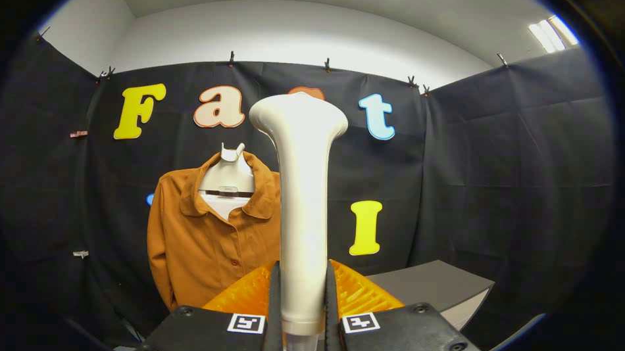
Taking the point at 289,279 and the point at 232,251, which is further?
the point at 232,251

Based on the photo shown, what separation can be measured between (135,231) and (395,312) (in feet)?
3.463

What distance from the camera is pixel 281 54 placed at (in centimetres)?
99.4

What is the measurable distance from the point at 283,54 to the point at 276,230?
3.442ft

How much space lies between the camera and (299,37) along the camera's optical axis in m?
1.044

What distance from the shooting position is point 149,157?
74.6 cm

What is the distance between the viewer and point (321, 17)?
1119mm

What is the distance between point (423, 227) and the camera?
1.038 meters

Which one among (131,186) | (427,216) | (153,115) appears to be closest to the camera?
(131,186)

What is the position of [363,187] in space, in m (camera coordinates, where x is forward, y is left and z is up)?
(0.997, -0.241, -0.063)

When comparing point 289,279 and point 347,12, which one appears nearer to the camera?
point 289,279

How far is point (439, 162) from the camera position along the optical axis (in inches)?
39.99

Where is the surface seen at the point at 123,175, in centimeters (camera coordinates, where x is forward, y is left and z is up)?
(69.7, 85.9, -1.0)

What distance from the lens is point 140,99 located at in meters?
0.742

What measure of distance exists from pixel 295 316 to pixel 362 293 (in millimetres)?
44

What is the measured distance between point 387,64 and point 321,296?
1.458 m

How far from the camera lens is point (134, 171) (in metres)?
0.718

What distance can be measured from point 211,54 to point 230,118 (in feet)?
1.659

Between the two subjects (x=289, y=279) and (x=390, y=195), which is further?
(x=390, y=195)

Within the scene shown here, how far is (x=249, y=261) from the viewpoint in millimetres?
452

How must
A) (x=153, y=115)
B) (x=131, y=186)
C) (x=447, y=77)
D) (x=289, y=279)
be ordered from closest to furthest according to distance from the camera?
(x=289, y=279) → (x=131, y=186) → (x=153, y=115) → (x=447, y=77)

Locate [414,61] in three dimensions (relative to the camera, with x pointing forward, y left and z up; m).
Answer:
(1.239, -0.763, 0.952)

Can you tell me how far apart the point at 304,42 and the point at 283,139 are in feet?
4.138
